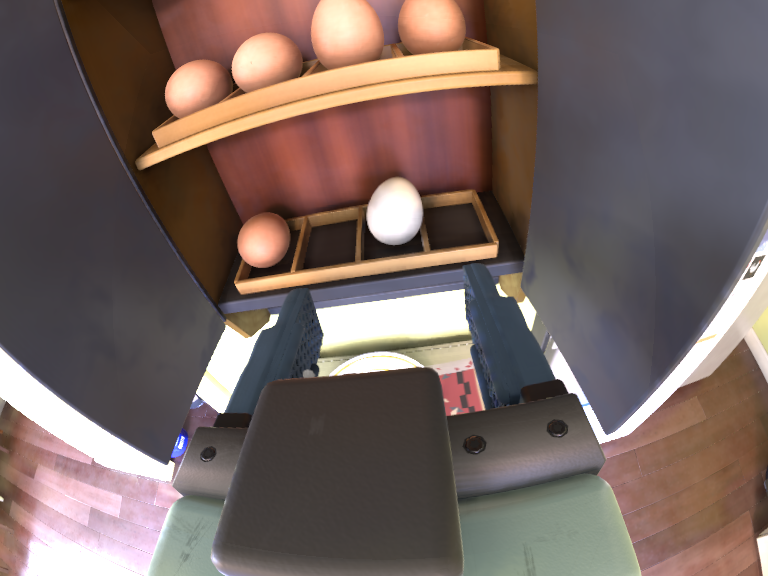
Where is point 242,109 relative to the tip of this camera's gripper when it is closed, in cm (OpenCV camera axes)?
(-7.9, -10.3, 0.0)

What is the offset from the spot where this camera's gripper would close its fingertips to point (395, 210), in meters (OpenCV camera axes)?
(0.006, -0.060, 0.076)

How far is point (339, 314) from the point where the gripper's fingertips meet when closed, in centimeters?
28.9

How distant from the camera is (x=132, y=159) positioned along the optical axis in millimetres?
168

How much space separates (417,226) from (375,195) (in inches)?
1.51

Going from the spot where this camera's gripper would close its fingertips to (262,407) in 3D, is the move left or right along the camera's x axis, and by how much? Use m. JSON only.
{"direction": "left", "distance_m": 0.022}

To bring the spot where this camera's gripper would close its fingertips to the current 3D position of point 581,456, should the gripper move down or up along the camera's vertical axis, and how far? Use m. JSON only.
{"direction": "down", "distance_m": 0.026}

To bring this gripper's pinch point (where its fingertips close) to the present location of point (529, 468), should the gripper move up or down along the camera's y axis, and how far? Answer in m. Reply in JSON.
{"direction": "down", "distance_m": 0.028}

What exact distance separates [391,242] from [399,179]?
1.87 inches

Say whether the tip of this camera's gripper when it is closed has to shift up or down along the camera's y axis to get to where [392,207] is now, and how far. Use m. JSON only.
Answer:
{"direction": "up", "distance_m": 0.062}

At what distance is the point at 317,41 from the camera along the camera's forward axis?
0.16 meters

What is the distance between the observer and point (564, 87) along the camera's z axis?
0.11 m

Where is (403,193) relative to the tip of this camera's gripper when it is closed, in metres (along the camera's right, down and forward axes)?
(0.011, -0.071, 0.074)

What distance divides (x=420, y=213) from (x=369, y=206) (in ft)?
0.12

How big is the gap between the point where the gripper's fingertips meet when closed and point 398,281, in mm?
89

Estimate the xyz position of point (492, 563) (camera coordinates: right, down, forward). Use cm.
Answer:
(1.7, 4.4, 4.1)

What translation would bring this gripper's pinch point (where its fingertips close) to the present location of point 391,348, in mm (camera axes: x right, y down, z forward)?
(9, 82, 340)

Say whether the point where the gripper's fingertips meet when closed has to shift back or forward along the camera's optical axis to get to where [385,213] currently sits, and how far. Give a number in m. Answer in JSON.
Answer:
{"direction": "forward", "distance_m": 0.079}

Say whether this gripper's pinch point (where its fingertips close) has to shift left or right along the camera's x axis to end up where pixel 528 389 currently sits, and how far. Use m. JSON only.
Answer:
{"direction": "right", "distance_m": 0.035}

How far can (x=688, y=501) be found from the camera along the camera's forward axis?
0.89 meters
